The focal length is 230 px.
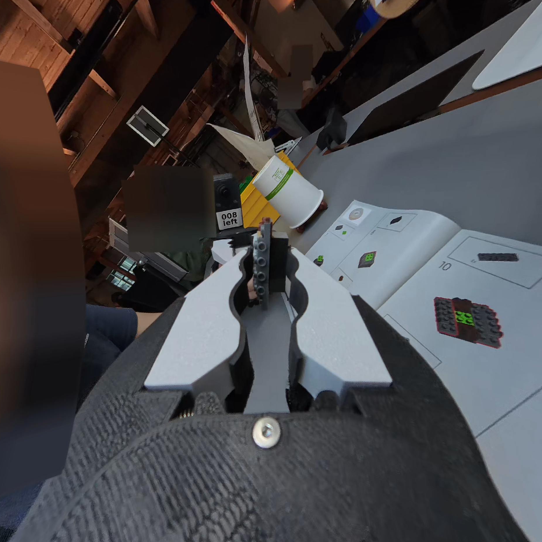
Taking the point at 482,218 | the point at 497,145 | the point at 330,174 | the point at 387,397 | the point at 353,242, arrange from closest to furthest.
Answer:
the point at 387,397, the point at 482,218, the point at 497,145, the point at 353,242, the point at 330,174

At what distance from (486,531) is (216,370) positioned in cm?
6.0

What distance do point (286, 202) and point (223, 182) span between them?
0.124 m

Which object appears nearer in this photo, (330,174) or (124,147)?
(330,174)

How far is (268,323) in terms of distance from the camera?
345 millimetres

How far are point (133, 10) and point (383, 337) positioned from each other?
227.36 inches

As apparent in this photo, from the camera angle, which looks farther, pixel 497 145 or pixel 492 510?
pixel 497 145

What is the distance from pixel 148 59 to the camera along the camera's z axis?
161.63 inches

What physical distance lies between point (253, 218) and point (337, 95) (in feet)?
9.684

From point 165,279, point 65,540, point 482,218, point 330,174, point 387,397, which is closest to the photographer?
point 65,540

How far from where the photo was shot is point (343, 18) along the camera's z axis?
2.588 m

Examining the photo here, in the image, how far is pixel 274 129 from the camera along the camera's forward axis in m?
4.223

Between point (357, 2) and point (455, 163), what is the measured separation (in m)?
3.662

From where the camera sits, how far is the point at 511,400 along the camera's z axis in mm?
114

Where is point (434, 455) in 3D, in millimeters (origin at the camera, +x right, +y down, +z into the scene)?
(35, 39, 50)

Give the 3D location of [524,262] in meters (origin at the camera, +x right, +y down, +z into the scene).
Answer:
(0.153, -0.005, 0.142)

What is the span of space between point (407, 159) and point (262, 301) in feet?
0.995

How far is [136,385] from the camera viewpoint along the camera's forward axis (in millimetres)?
63

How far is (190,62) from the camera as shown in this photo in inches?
168.74

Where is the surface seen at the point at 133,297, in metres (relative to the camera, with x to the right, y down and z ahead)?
(-0.828, 0.157, 1.412)

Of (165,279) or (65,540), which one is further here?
(165,279)

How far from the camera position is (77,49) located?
279.7 centimetres

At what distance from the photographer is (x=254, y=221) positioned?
0.626 meters
